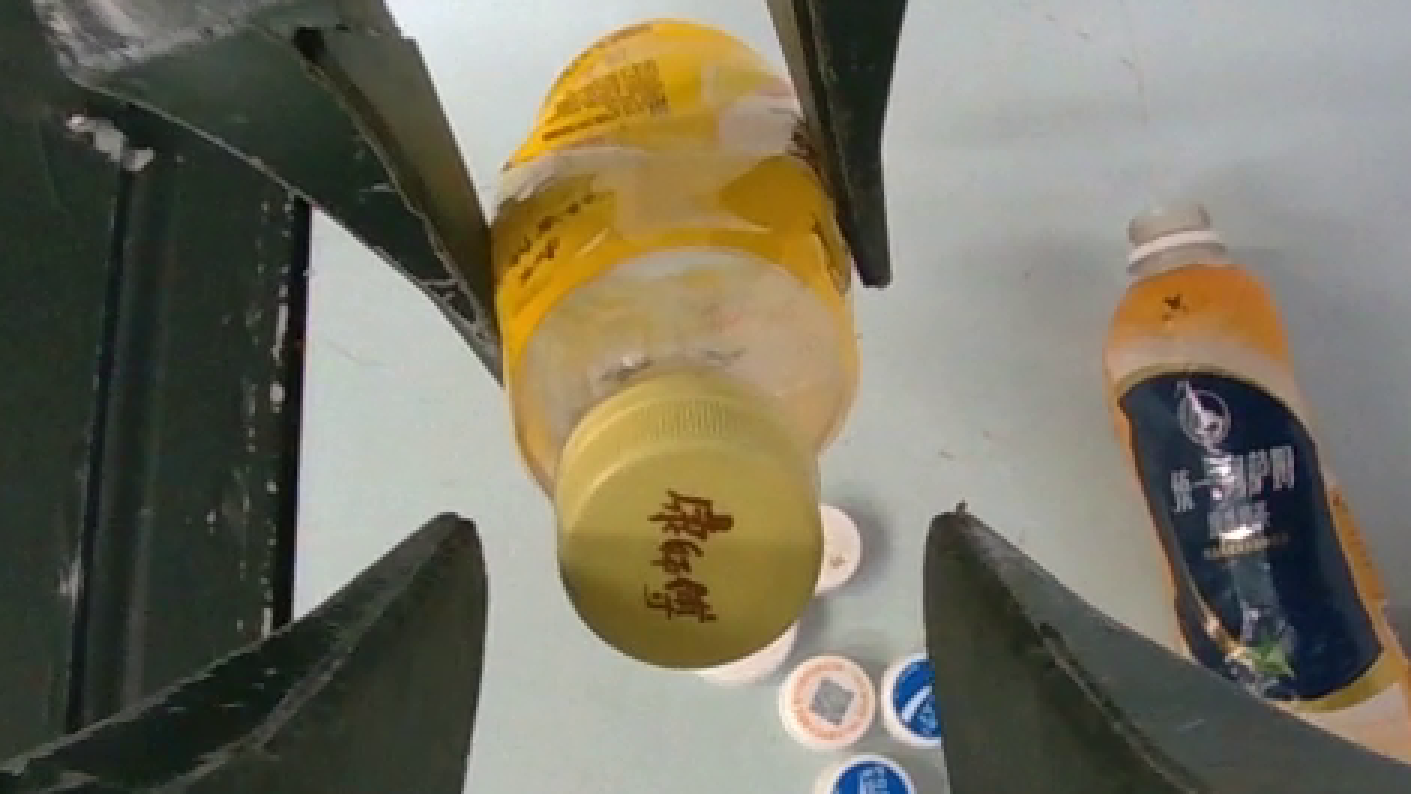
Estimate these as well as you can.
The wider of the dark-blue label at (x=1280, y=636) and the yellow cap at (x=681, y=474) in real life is the dark-blue label.
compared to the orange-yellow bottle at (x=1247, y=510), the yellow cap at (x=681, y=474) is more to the left in this shot.
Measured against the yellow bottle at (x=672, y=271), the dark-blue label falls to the right in the image.
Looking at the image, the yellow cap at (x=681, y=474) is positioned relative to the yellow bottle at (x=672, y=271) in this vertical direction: down.
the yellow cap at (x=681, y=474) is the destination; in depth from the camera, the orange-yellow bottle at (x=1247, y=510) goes closer
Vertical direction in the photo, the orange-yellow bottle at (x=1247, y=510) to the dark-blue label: down.
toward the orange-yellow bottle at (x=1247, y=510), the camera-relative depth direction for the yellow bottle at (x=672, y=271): farther
